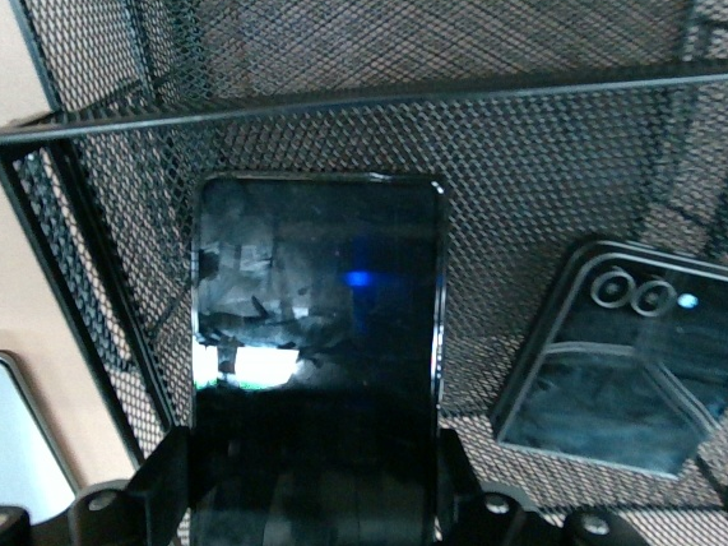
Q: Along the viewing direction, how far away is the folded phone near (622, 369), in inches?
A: 6.5
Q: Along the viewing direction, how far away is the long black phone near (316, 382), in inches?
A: 5.4
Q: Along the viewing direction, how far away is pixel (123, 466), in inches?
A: 15.5
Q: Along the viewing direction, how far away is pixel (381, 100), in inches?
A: 4.2
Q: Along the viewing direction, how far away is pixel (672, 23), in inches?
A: 9.4
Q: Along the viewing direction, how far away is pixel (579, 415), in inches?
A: 6.9
